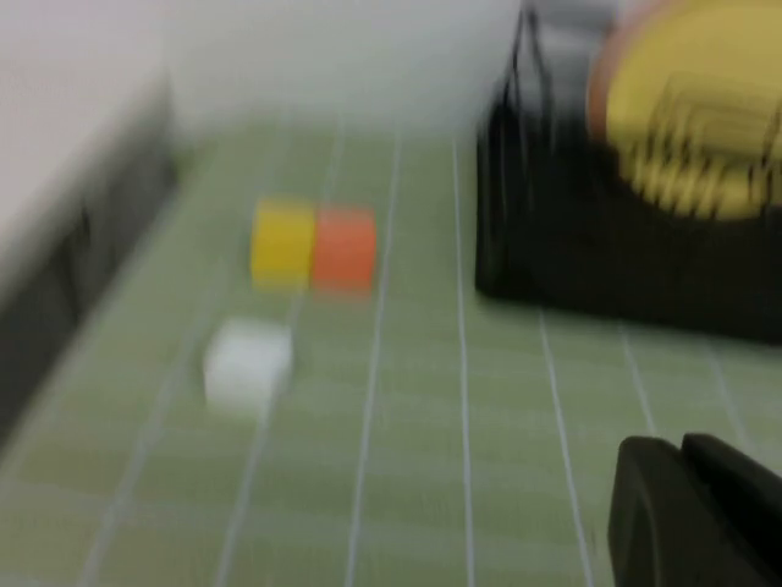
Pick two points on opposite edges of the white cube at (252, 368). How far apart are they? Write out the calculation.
Actual span ~ 4.0 cm
Opposite edges: (203, 357), (285, 376)
Apparent span = sqrt((285 - 203)**2 + (376 - 357)**2) = 84 px
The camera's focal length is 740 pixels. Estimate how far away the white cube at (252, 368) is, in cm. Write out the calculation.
Depth = focal length * actual span / apparent span = 740 * 4.0 / 84 = 35.2 cm
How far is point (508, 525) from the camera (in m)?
0.32
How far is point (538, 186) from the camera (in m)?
0.55
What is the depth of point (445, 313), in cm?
44.2
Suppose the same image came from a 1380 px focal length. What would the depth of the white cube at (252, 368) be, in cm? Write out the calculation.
Depth = focal length * actual span / apparent span = 1380 * 4.0 / 84 = 65.7 cm
